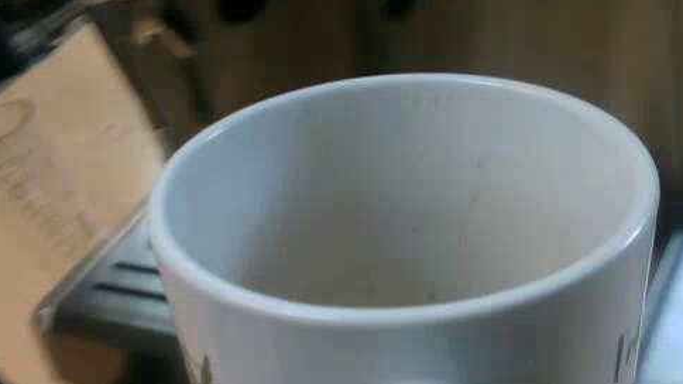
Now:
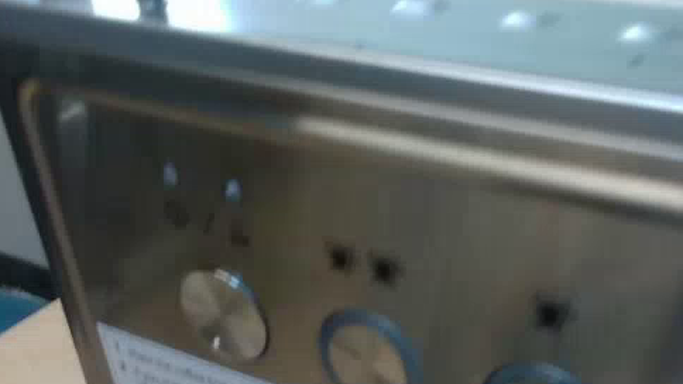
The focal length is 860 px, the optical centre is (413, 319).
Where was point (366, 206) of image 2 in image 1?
out of view
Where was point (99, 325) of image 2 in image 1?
out of view
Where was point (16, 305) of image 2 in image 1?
hidden
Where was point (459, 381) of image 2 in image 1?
out of view
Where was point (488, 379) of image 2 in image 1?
out of view
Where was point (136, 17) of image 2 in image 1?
out of view
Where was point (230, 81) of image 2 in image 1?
out of view
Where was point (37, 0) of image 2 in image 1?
out of view
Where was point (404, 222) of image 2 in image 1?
out of view
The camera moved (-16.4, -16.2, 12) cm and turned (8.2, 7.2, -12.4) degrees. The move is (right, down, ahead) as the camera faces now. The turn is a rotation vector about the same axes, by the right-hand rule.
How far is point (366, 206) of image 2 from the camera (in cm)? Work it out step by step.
In image 1: out of view, so can't triangulate
Depth by eye ~ 12.6 cm
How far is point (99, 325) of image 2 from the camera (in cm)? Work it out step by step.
In image 1: out of view, so can't triangulate
Depth by eye ~ 17.9 cm
